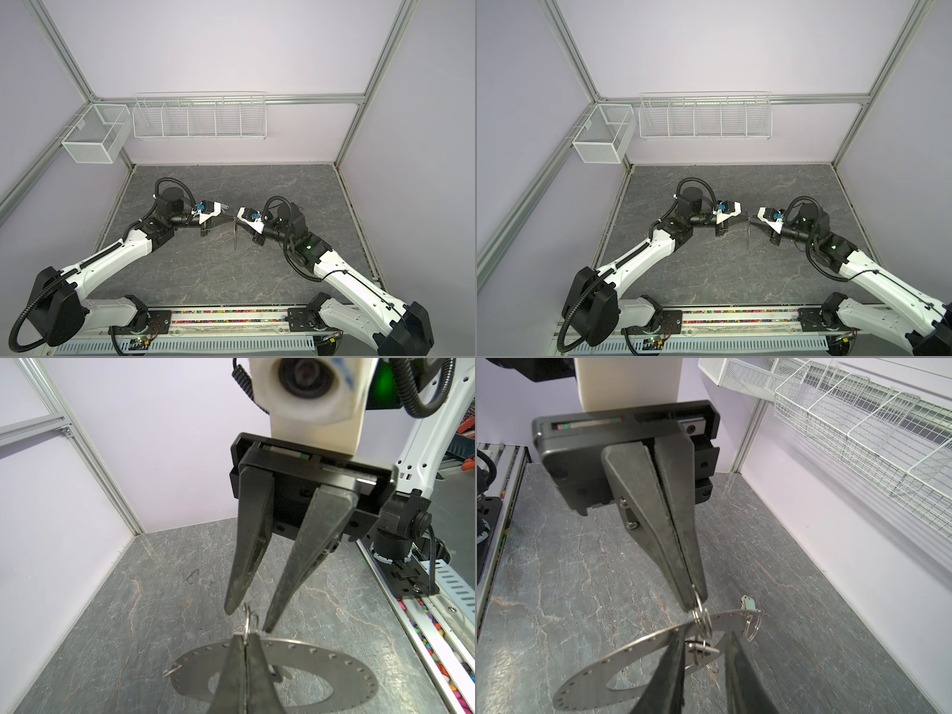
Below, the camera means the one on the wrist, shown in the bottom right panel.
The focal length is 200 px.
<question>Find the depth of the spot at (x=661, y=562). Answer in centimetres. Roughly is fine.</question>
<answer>Approximately 10 cm</answer>
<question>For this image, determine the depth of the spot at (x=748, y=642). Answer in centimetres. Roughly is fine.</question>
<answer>Approximately 38 cm</answer>
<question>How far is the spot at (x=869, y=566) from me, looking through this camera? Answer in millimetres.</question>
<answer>Approximately 519 mm</answer>
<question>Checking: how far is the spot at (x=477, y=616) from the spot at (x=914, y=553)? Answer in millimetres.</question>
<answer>Approximately 793 mm</answer>
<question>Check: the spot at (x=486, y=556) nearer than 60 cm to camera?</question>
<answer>Yes</answer>
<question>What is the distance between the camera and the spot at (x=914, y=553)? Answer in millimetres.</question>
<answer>Approximately 454 mm</answer>
